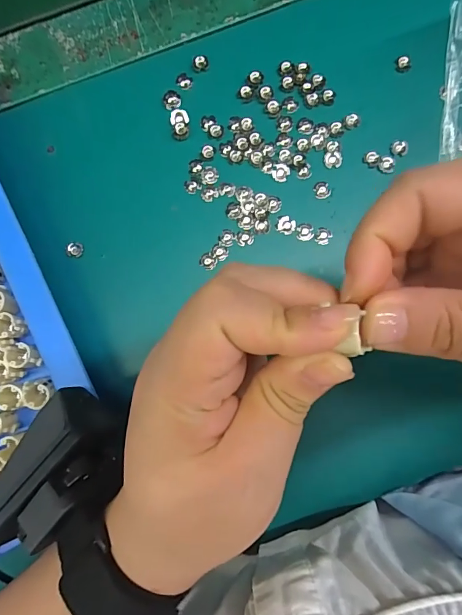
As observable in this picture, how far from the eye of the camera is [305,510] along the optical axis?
0.243 m

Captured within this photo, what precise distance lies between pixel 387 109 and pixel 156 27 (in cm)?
15.8

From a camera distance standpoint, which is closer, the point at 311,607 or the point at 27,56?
the point at 311,607

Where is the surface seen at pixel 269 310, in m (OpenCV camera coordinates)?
(0.011, 0.001, 0.116)

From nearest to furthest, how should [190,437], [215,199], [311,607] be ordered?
[190,437] → [311,607] → [215,199]

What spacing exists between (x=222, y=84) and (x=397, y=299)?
0.204 meters

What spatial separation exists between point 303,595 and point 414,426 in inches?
5.63

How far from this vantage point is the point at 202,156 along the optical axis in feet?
0.843

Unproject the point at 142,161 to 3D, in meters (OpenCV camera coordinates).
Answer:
(-0.056, -0.092, 0.258)

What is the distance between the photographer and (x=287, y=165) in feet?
0.837

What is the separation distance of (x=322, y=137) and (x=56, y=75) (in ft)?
0.575

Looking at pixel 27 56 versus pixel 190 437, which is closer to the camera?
pixel 190 437

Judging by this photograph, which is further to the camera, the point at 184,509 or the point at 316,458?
the point at 316,458

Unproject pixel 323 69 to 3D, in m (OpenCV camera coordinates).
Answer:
(0.059, -0.152, 0.261)

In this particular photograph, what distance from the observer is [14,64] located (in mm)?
265

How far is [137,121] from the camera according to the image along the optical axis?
259mm

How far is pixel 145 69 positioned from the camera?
0.263 m

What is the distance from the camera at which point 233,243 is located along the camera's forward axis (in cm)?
25.3

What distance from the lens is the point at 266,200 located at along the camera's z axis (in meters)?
0.253

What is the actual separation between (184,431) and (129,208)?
0.173 metres

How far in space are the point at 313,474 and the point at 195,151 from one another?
21.5cm

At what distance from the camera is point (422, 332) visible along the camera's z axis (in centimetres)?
12.3

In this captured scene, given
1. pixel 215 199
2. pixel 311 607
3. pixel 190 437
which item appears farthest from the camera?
pixel 215 199
